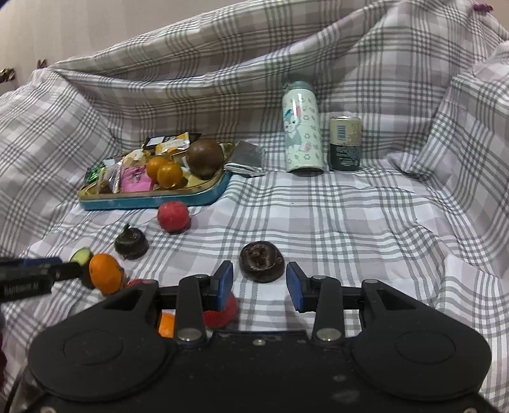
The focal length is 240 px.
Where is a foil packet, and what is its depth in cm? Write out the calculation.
Pixel: (245, 159)
Edge pixels: (231, 154), (264, 166)
Size in pixels = √((264 - 231)² + (166 - 154)²) = 35 px
Actual size ≈ 5.8 cm
Depth = focal length × actual size / size in pixels = 240 × 5.8 / 35 = 39.8 cm
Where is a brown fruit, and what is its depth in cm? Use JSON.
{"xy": [204, 158], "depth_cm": 34.7}
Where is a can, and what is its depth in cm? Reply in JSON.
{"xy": [345, 143], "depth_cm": 36.3}
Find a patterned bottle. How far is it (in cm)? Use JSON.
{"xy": [302, 127], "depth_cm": 36.7}
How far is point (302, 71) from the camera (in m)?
0.377
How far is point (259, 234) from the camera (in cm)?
26.6
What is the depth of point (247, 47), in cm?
37.9
